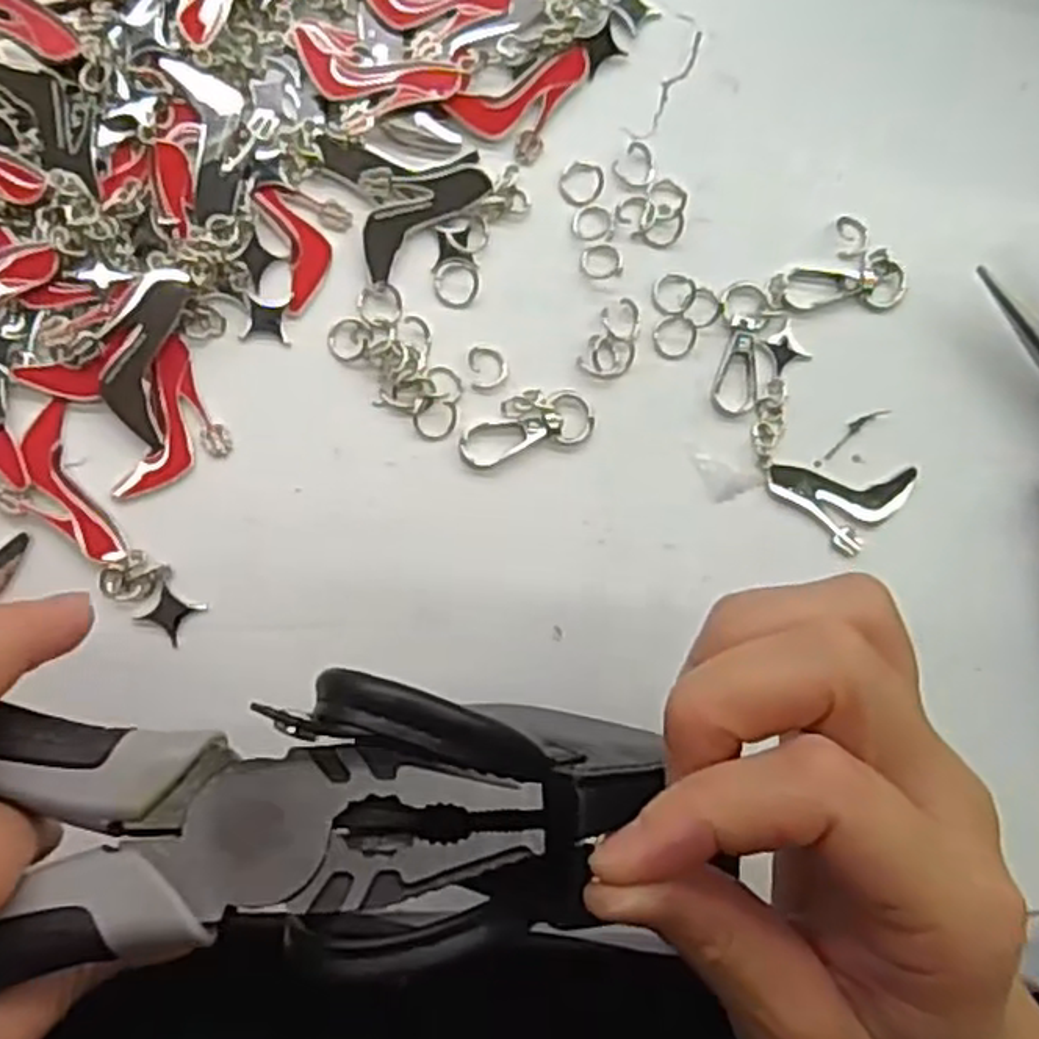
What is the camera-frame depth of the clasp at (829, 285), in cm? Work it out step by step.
Opposite edges: (772, 298), (904, 272)
Physical span across the view ≈ 4.1 cm
Apparent span = √((904 − 772)² + (298 − 272)²) = 135 px
Focal length ≈ 980 px
Depth = focal length × physical span / apparent span = 980 × 4.1 / 135 = 29.8 cm
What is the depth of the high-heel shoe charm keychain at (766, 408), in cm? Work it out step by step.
Opposite edges: (722, 297), (898, 509)
Physical span across the view ≈ 8.3 cm
Apparent span = √((898 − 722)² + (509 − 297)²) = 276 px
Depth = focal length × physical span / apparent span = 980 × 8.3 / 276 = 29.5 cm
